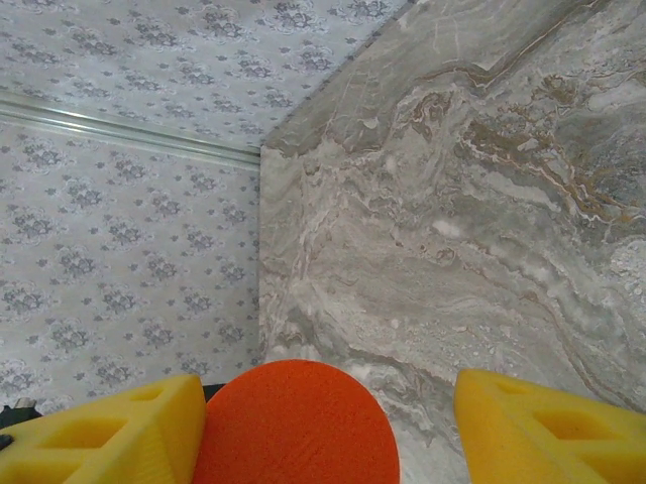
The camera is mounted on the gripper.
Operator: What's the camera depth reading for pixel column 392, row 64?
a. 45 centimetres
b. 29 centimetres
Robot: a
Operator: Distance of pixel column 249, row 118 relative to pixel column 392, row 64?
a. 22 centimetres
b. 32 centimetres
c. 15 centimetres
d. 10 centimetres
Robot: b
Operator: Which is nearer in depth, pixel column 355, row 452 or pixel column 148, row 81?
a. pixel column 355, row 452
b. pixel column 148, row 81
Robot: a
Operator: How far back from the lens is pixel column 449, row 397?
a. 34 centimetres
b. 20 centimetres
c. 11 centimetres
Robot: a
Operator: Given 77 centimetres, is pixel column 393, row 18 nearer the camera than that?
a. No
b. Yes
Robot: b
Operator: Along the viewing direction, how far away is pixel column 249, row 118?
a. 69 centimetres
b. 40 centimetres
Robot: a
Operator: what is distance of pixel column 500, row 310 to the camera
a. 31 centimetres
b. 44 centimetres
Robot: a
